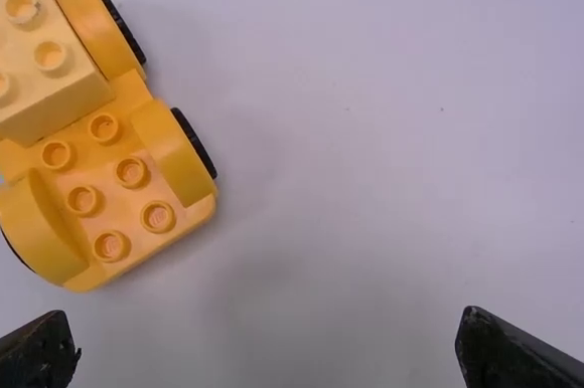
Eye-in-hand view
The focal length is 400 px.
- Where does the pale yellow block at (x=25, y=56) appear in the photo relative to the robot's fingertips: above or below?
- above
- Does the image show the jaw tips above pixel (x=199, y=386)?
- yes
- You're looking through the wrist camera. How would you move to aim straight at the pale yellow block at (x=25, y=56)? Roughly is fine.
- 6 cm left, then 6 cm up
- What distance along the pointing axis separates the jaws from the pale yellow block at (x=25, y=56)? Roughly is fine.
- 4 cm
